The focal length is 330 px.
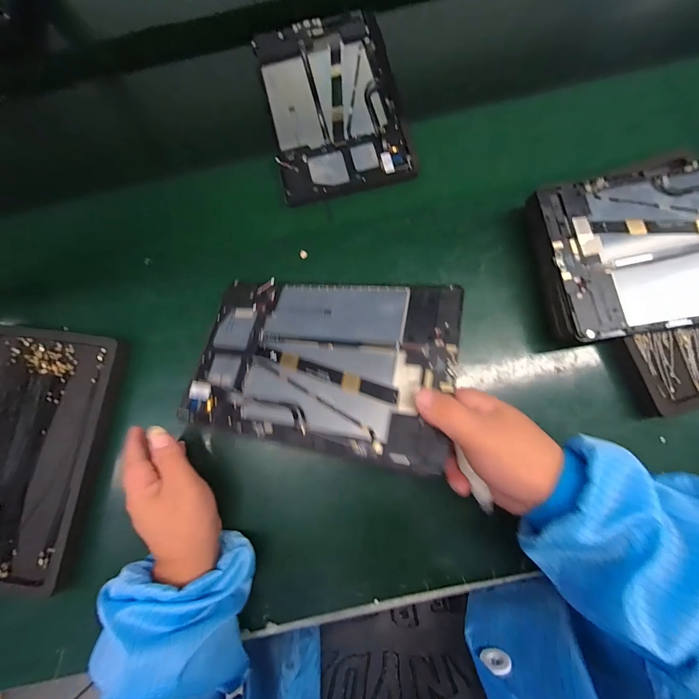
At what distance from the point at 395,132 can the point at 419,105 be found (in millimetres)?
262

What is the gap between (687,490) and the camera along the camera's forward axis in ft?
0.757

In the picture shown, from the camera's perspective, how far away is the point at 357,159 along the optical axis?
1.277 ft

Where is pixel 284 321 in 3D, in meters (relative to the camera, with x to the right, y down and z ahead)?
(-0.063, -0.027, 0.324)

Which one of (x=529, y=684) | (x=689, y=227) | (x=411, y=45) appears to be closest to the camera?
(x=529, y=684)

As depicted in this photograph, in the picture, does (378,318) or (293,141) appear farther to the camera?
(293,141)

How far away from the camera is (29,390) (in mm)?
353

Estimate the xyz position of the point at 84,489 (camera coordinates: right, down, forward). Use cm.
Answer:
(-26.0, 13.7, 32.6)

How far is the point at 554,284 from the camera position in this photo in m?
0.316

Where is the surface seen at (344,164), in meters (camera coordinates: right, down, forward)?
(-0.006, -0.217, 0.391)

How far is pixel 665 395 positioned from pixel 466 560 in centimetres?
24.4

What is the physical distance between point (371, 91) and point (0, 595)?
0.651 metres

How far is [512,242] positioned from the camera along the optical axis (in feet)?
1.179

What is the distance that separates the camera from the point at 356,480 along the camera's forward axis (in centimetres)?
33.7

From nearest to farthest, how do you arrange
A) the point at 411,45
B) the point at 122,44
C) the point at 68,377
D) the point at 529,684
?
the point at 529,684, the point at 68,377, the point at 122,44, the point at 411,45

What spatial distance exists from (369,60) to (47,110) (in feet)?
1.574

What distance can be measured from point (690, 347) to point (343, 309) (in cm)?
34.1

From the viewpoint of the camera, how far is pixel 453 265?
1.198 feet

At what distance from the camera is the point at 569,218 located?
31.7cm

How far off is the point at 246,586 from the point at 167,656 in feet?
0.235

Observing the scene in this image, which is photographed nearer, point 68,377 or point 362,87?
point 68,377

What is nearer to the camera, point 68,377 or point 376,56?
point 68,377

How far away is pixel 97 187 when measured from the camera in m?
0.564
